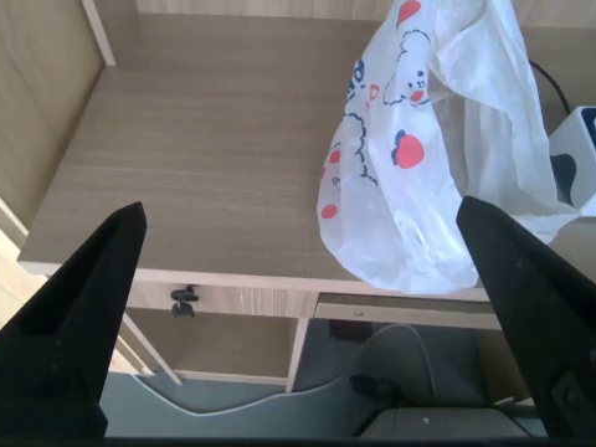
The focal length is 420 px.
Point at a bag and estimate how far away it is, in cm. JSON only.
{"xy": [425, 148], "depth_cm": 32.0}
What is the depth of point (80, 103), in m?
0.558
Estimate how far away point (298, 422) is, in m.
0.990
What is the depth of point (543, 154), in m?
0.441
